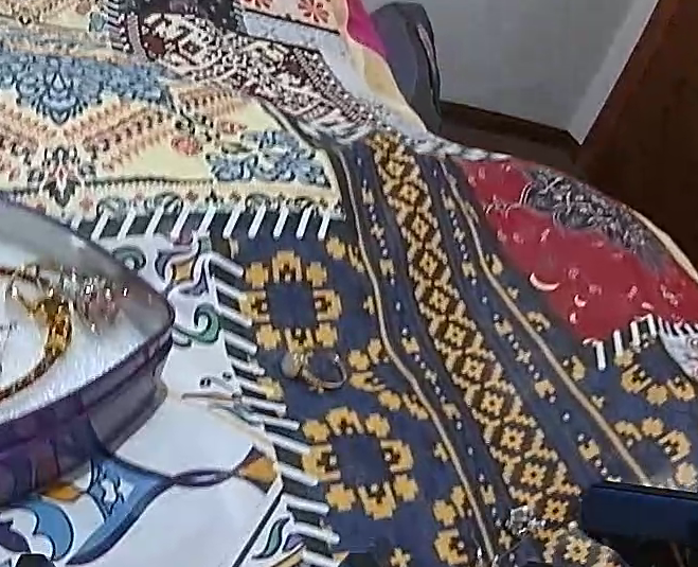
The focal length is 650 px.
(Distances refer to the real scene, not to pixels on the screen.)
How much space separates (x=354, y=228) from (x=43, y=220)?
0.132 m

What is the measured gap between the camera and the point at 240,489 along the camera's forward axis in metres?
0.177

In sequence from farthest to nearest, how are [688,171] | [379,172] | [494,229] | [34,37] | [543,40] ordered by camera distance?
1. [543,40]
2. [688,171]
3. [34,37]
4. [494,229]
5. [379,172]

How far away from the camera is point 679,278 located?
1.173 ft

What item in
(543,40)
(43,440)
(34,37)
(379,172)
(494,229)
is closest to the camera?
(43,440)

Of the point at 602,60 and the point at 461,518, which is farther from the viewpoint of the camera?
the point at 602,60

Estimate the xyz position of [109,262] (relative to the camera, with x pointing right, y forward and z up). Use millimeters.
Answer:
(-71, 186, 8)

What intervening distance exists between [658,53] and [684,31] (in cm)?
13.1

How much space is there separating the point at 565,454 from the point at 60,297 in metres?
0.188

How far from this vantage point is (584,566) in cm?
20.2

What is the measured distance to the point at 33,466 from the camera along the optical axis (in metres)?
0.144

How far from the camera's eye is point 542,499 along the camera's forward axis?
0.736 ft

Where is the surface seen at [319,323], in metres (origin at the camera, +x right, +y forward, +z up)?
(-0.011, 0.249, -0.015)

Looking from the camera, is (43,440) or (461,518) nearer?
(43,440)

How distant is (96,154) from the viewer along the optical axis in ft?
0.773

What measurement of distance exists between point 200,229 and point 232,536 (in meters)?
0.117

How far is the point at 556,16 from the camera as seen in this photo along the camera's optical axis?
1.884 meters

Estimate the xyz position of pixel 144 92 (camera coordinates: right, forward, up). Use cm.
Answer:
(-8.8, 28.0, 9.0)

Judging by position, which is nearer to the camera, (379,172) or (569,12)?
(379,172)

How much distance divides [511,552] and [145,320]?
0.145m

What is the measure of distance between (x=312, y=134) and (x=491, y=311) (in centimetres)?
12.0

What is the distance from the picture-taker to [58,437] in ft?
0.482

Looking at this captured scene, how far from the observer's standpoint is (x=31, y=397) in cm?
14.6
